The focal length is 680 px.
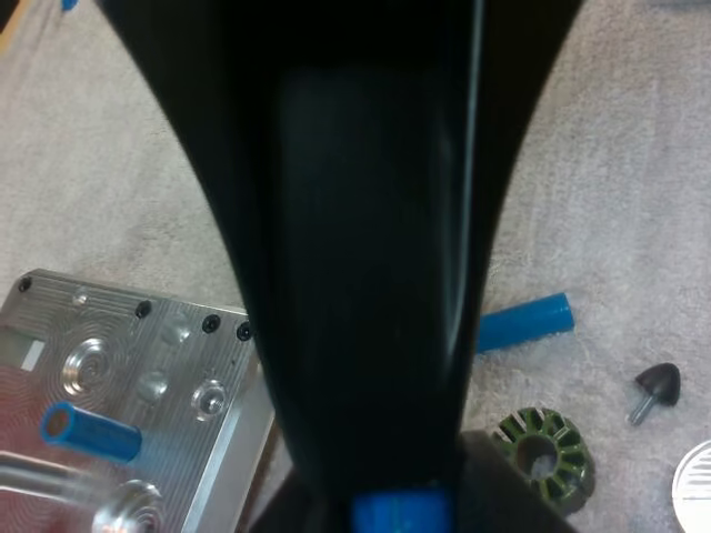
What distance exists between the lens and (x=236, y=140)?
0.071m

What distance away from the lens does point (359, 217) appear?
0.078 meters

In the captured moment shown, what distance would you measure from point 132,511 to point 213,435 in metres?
0.051

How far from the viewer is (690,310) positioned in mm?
322

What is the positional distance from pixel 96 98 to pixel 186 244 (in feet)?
0.632

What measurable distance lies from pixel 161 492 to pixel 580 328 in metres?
0.215

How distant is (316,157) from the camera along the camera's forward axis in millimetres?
75

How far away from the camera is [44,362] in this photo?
376 mm

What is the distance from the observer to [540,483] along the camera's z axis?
277 millimetres

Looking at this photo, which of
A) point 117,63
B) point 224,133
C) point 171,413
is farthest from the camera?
point 117,63

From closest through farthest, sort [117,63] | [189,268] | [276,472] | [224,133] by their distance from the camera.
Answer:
[224,133]
[276,472]
[189,268]
[117,63]

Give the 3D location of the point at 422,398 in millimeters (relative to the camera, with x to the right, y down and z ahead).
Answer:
(7, 15, 87)

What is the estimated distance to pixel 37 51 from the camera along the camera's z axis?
62.2 centimetres

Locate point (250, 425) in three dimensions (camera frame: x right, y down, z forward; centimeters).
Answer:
(-5.9, 7.2, 33.4)

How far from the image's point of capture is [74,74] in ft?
1.919

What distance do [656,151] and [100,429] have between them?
31.0cm

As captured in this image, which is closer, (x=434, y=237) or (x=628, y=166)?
(x=434, y=237)

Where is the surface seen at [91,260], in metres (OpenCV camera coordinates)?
(-0.196, -0.013, 0.481)

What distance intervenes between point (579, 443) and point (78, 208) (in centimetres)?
40.1

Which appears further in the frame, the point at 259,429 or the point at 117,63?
the point at 117,63

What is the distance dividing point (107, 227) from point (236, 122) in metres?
0.456

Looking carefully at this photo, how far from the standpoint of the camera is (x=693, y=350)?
0.314 meters
